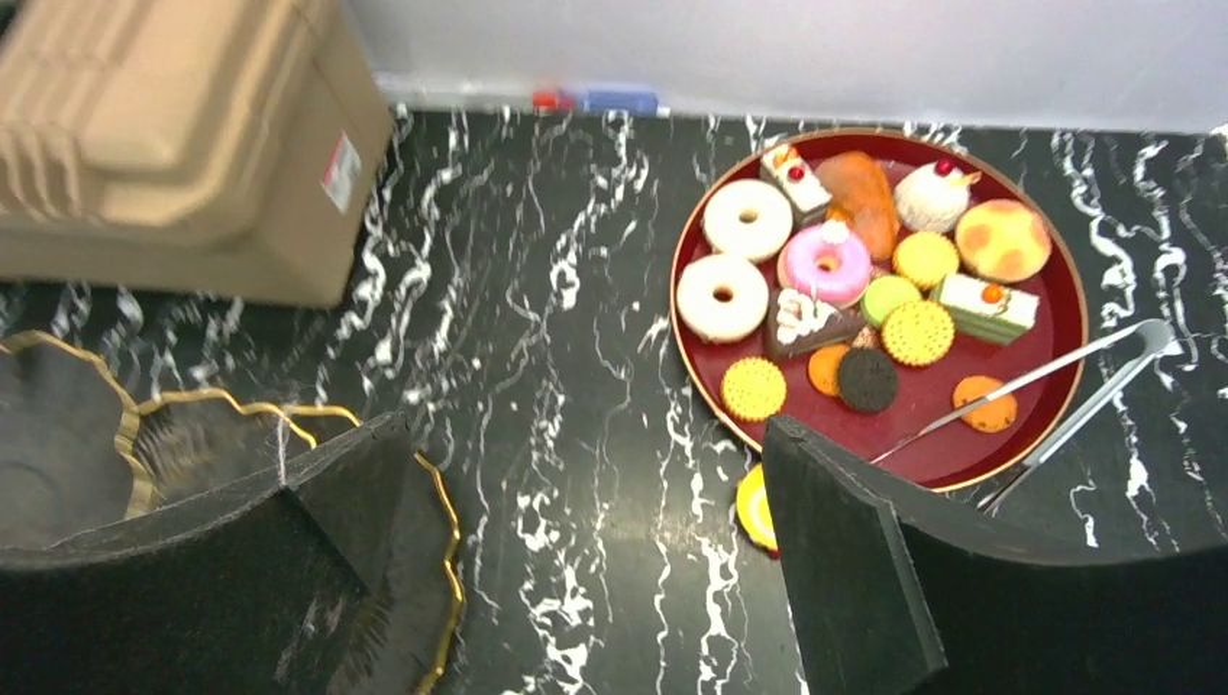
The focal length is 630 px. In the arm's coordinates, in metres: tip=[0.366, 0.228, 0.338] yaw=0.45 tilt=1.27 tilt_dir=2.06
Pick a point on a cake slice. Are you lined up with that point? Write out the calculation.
Cake slice: at (991, 310)
Where the gripper would land if it went straight down: (654, 553)
Offset right in the picture ≈ 0.244 m
Offset up in the picture ≈ 0.154 m
Picture right, in the arm's axes = (cos(yaw), sin(yaw)) = (cos(0.45), sin(0.45)) = (0.900, 0.435)
Picture up, in the arm's axes = (-sin(yaw), cos(yaw)) = (-0.435, 0.900)
Move = offset right × picture right + offset up × picture up = 0.244 × (0.900, 0.435) + 0.154 × (-0.435, 0.900) = (0.153, 0.245) m
Goal = tip + move = (0.366, 0.228) + (0.153, 0.245) = (0.519, 0.473) m
Length of the move = √(0.153² + 0.245²) = 0.289 m
Lined up (within 0.02 m)? 0.289 ≥ 0.02, so no
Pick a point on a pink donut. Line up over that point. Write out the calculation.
Pink donut: at (824, 257)
Where the gripper would land if it went straight down: (654, 553)
Offset right in the picture ≈ 0.140 m
Offset up in the picture ≈ 0.213 m
Picture right, in the arm's axes = (cos(yaw), sin(yaw)) = (cos(0.45), sin(0.45)) = (0.900, 0.435)
Picture up, in the arm's axes = (-sin(yaw), cos(yaw)) = (-0.435, 0.900)
Move = offset right × picture right + offset up × picture up = 0.140 × (0.900, 0.435) + 0.213 × (-0.435, 0.900) = (0.033, 0.253) m
Goal = tip + move = (0.366, 0.228) + (0.033, 0.253) = (0.399, 0.481) m
Length of the move = √(0.033² + 0.253²) = 0.255 m
Lined up already (within 0.02 m)? 0.255 ≥ 0.02, so no
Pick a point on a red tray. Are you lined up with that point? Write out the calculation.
Red tray: at (957, 455)
Where the gripper would land if it went straight down: (654, 553)
Offset right in the picture ≈ 0.219 m
Offset up in the picture ≈ 0.063 m
Picture right, in the arm's axes = (cos(yaw), sin(yaw)) = (cos(0.45), sin(0.45)) = (0.900, 0.435)
Picture up, in the arm's axes = (-sin(yaw), cos(yaw)) = (-0.435, 0.900)
Move = offset right × picture right + offset up × picture up = 0.219 × (0.900, 0.435) + 0.063 × (-0.435, 0.900) = (0.170, 0.152) m
Goal = tip + move = (0.366, 0.228) + (0.170, 0.152) = (0.536, 0.380) m
Length of the move = √(0.170² + 0.152²) = 0.228 m
Lined up (within 0.02 m)? 0.228 ≥ 0.02, so no
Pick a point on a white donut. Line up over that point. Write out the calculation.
White donut: at (723, 285)
Where the gripper would land if it went straight down: (654, 553)
Offset right in the picture ≈ 0.060 m
Offset up in the picture ≈ 0.192 m
Picture right, in the arm's axes = (cos(yaw), sin(yaw)) = (cos(0.45), sin(0.45)) = (0.900, 0.435)
Picture up, in the arm's axes = (-sin(yaw), cos(yaw)) = (-0.435, 0.900)
Move = offset right × picture right + offset up × picture up = 0.060 × (0.900, 0.435) + 0.192 × (-0.435, 0.900) = (-0.030, 0.199) m
Goal = tip + move = (0.366, 0.228) + (-0.030, 0.199) = (0.336, 0.427) m
Length of the move = √((-0.030)² + 0.199²) = 0.201 m
Lined up already (within 0.02 m)? 0.201 ≥ 0.02, so no
